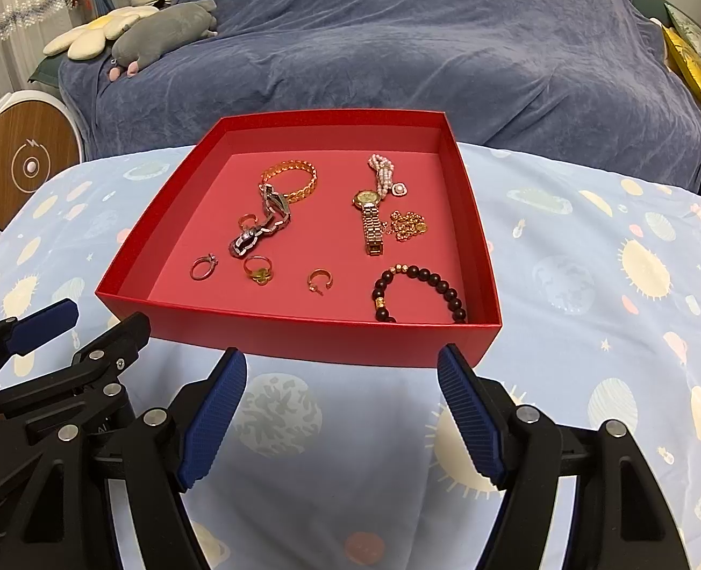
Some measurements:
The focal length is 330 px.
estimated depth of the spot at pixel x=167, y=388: 7 inches
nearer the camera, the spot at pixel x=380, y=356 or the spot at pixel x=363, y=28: the spot at pixel x=380, y=356
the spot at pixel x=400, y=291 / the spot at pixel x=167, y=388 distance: 7 inches
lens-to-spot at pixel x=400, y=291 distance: 9 inches
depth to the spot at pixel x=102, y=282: 7 inches
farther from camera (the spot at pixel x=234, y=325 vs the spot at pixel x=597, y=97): the spot at pixel x=597, y=97
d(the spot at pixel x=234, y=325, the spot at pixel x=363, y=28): 38 inches
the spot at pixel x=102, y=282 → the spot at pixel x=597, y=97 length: 39 inches
